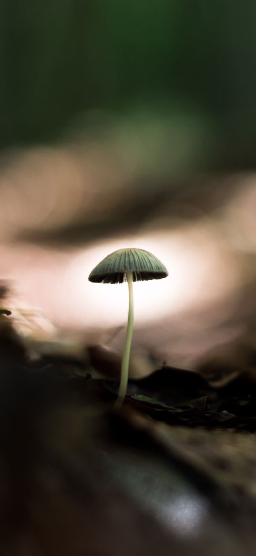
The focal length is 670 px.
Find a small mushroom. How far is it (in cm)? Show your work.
Position in the image: (128, 273)
Edge pixels: (118, 408), (130, 248)
Size in pixels = √((130 - 118)² + (408 - 248)²) = 160 px
True size ≈ 4.6 cm
Distance = focal length × true size / size in pixels = 670 × 4.6 / 160 = 19.3 cm
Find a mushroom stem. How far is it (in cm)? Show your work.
Position in the image: (126, 346)
Edge pixels: (119, 408), (131, 272)
Size in pixels = √((131 - 119)² + (408 - 272)²) = 137 px
True size ≈ 3.7 cm
Distance = focal length × true size / size in pixels = 670 × 3.7 / 137 = 18.1 cm
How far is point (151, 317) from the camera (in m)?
0.222
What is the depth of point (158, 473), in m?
0.154
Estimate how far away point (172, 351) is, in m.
0.200
